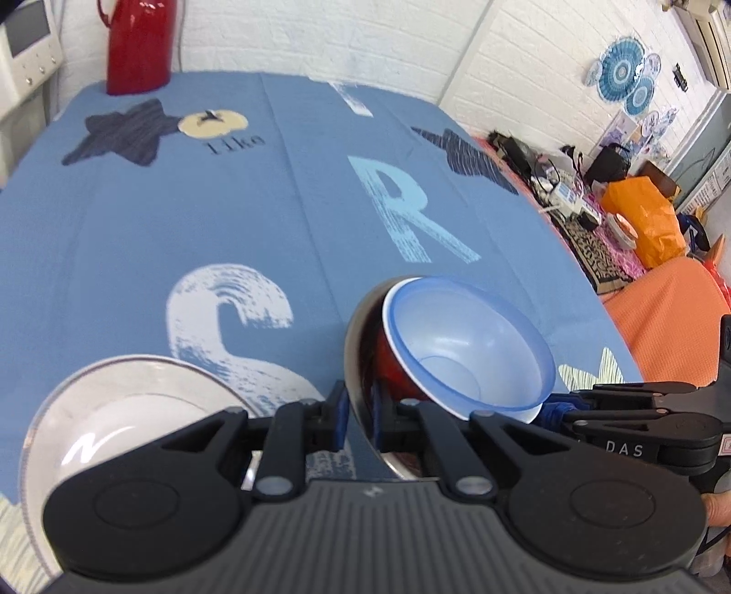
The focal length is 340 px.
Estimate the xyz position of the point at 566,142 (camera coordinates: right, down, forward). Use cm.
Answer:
(75.6, -64.5, 110.0)

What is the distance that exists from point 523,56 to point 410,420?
3.519 ft

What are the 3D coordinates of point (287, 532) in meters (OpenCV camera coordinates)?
(-0.015, 0.038, 0.046)

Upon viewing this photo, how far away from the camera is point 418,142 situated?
0.578m

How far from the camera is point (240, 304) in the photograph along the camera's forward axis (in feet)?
0.869

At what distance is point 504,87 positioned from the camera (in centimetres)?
82.7

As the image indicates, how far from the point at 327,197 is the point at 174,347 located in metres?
0.246

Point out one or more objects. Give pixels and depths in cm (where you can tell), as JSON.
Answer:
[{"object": "red bowl", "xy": [389, 366], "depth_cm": 15.1}, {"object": "blue printed tablecloth", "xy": [229, 220], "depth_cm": 31.3}, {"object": "white plate", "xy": [114, 411], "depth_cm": 16.1}, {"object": "steel bowl", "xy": [355, 329]}, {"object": "pale blue bowl", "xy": [466, 347], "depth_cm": 20.5}]

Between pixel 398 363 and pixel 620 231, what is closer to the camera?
pixel 398 363

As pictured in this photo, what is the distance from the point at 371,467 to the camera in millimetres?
225

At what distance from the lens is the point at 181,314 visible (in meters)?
0.239

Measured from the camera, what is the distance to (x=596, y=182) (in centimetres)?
115.8

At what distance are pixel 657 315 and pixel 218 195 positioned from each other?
1014 millimetres

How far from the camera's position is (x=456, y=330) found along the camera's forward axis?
0.673ft

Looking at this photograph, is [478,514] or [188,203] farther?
[188,203]

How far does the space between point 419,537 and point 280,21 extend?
2.667 ft

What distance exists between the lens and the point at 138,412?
0.170 metres

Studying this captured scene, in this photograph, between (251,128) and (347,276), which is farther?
(251,128)
